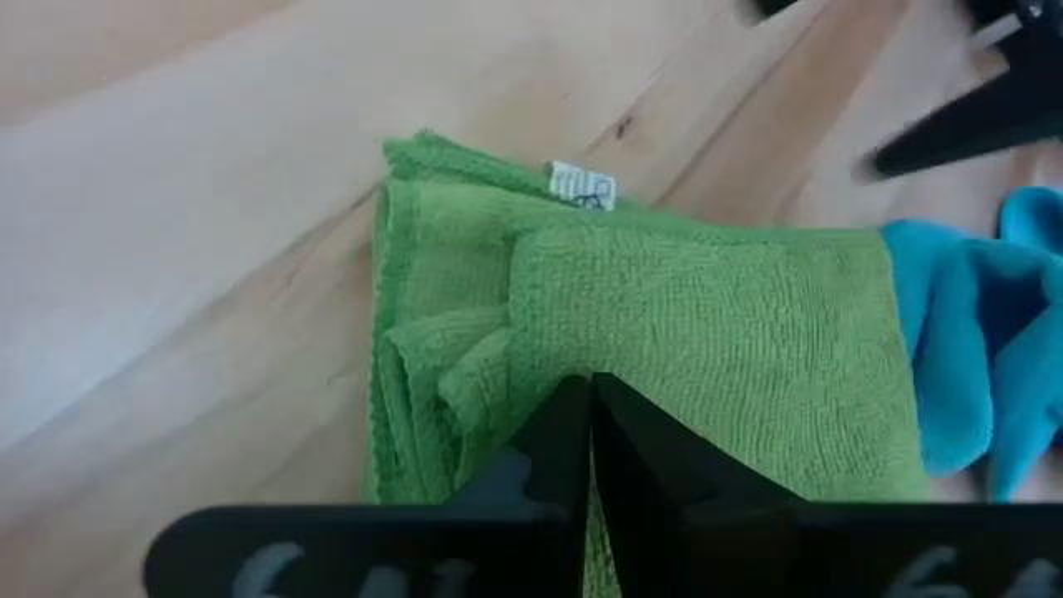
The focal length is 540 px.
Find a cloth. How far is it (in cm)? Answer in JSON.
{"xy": [980, 284], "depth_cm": 19.6}
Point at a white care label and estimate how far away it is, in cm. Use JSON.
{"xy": [585, 188], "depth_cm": 14.1}
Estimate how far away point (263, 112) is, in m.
0.11
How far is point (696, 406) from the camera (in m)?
0.12
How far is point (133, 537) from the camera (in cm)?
8.6
